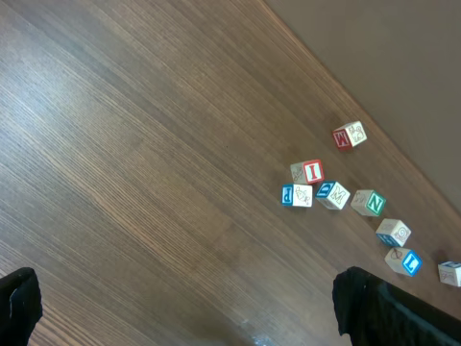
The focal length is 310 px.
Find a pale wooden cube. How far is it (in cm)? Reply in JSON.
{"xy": [455, 274], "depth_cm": 49.7}
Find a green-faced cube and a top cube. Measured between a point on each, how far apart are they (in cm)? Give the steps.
Green-faced cube: pixel (368, 203), depth ~ 46.1 cm
Top cube: pixel (349, 135), depth ~ 45.9 cm
Gap across the image ~ 10.5 cm
Depth gap = 46.1 - 45.9 = 0.2 cm
Distance = sqrt(gap across the image**2 + depth gap**2) = sqrt(10.5**2 + 0.2**2) = 10.5 cm
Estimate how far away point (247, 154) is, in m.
0.447
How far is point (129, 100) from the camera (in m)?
0.408
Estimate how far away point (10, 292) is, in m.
0.080
